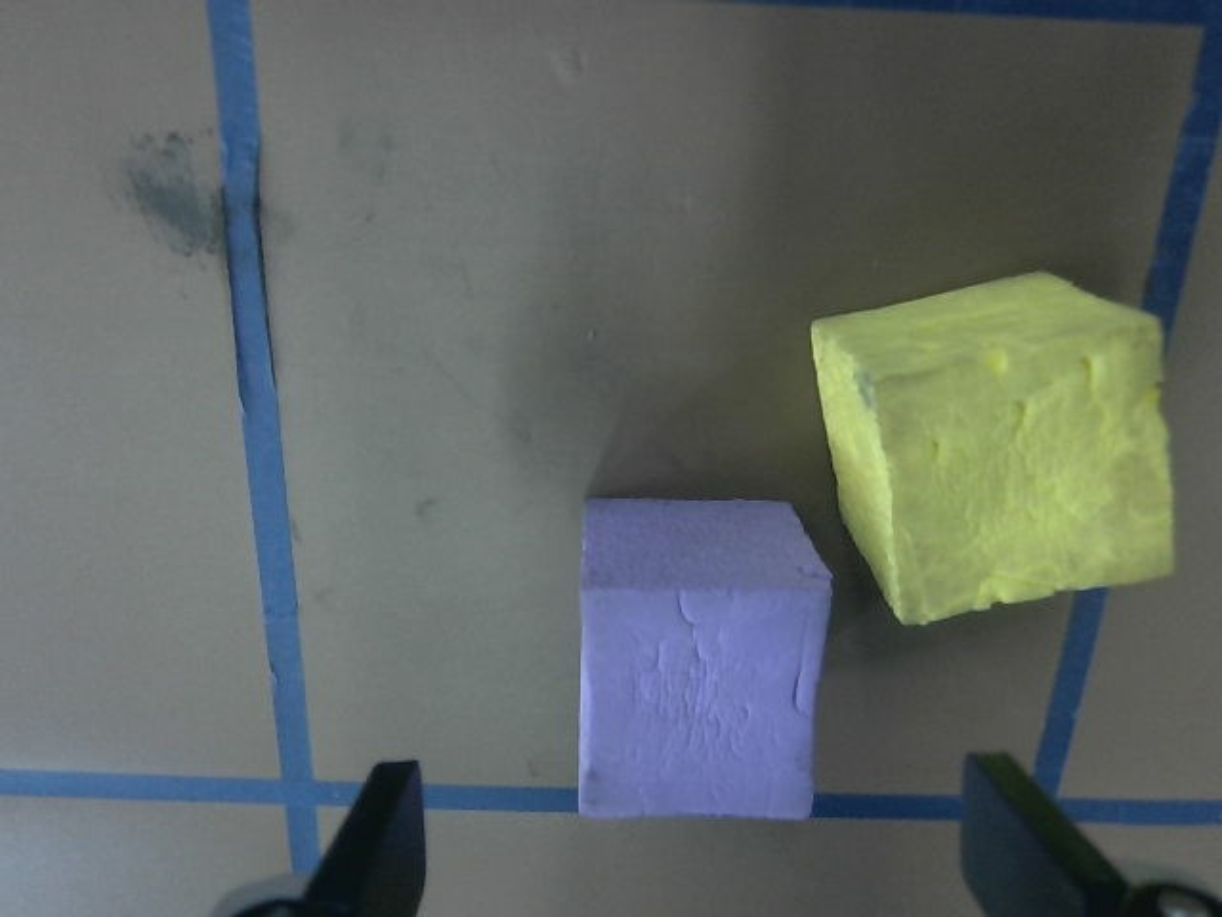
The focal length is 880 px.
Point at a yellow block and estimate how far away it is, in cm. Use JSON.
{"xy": [991, 442], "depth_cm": 18.5}
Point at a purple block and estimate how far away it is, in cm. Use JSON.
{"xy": [705, 656], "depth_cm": 20.1}
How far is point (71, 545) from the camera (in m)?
0.254
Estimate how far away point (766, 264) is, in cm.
23.0
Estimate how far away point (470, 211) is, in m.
0.225
